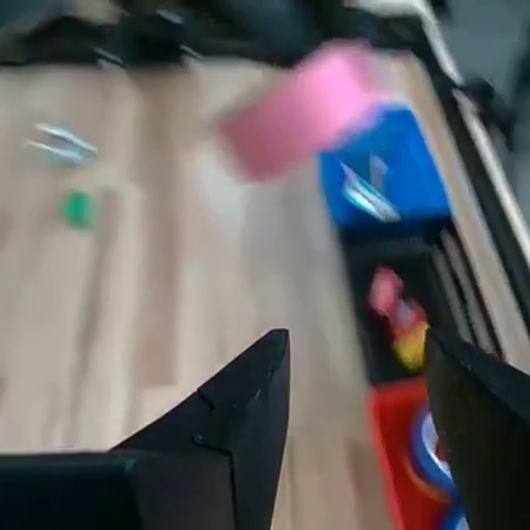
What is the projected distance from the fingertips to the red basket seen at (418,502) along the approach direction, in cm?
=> I'd say 17.8cm.
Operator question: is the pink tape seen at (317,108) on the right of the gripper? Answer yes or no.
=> No
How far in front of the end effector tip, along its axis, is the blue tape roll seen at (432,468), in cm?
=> Roughly 16.2cm ahead of the tips.
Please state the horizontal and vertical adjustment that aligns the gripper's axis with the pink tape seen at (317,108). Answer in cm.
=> To center the pink tape seen at (317,108) on the tool axis, the gripper moves 1.0cm left and 4.9cm up.
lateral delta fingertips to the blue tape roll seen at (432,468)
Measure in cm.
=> Should be 7.0cm right.
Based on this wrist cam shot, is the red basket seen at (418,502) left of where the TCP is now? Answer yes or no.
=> No
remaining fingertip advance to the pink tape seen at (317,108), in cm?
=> Approximately 7.1cm.
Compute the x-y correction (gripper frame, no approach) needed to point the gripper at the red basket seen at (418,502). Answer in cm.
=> It's 6.8cm right and 24.0cm down in the gripper's frame.
